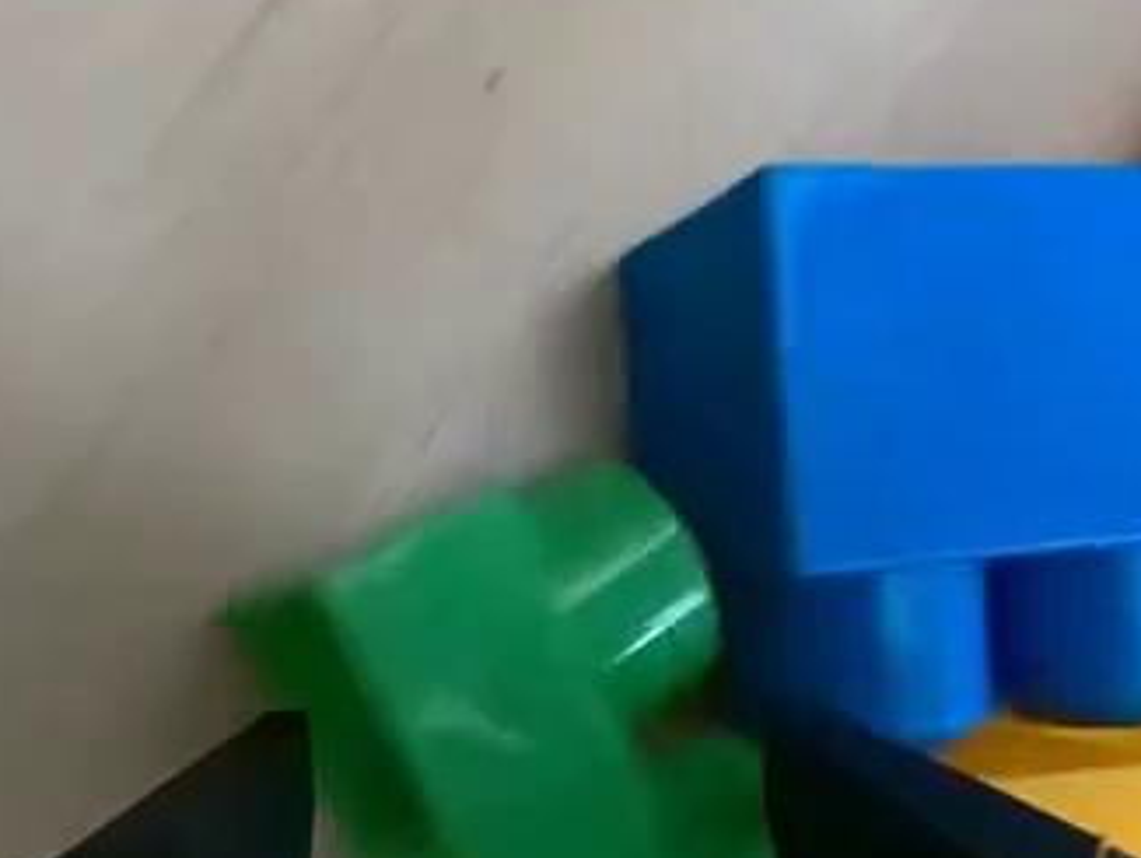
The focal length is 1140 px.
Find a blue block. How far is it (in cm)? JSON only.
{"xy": [971, 358], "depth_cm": 10.8}
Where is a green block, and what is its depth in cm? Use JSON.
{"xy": [481, 653], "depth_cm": 9.6}
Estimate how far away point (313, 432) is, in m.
0.124
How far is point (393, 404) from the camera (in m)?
0.126
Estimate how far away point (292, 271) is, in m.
0.124
